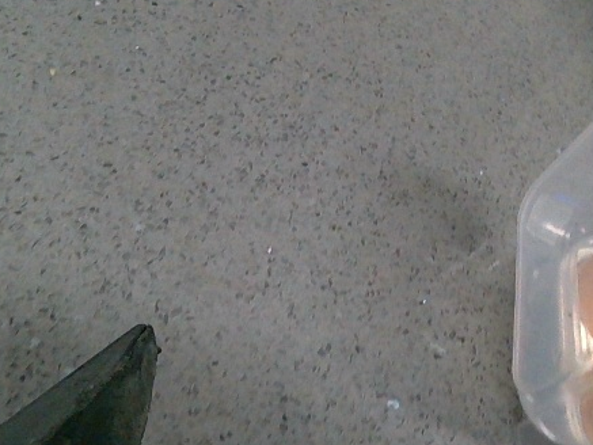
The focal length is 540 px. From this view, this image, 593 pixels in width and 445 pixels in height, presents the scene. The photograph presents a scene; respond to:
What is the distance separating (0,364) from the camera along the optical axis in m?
0.156

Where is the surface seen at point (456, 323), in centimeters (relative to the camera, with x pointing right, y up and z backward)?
(6.5, -4.1, -21.5)

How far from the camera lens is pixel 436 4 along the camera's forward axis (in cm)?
35.0

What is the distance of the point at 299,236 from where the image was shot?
21.4 centimetres

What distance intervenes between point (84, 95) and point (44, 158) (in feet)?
0.114

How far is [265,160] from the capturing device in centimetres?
23.0

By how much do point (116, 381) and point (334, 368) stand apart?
0.376ft

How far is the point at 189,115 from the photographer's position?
0.755 feet

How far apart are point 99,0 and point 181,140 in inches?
3.29

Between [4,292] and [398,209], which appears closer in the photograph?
[4,292]

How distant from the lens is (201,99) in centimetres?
23.7

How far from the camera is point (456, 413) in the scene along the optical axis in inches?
7.62

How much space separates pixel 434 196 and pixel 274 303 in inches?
3.99

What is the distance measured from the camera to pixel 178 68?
0.798 feet

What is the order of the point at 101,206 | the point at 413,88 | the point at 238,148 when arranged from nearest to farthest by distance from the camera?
1. the point at 101,206
2. the point at 238,148
3. the point at 413,88

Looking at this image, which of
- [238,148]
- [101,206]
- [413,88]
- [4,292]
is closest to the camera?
[4,292]

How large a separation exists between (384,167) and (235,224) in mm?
82

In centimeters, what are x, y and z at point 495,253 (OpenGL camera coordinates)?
(9.2, -1.4, -24.5)

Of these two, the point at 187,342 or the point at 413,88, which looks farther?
the point at 413,88

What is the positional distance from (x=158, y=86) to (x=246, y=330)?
0.371ft

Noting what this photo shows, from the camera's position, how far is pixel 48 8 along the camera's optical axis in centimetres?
23.8

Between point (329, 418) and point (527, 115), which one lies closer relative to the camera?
point (329, 418)

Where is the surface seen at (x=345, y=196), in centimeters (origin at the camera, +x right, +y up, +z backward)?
(2.1, 1.1, -23.3)
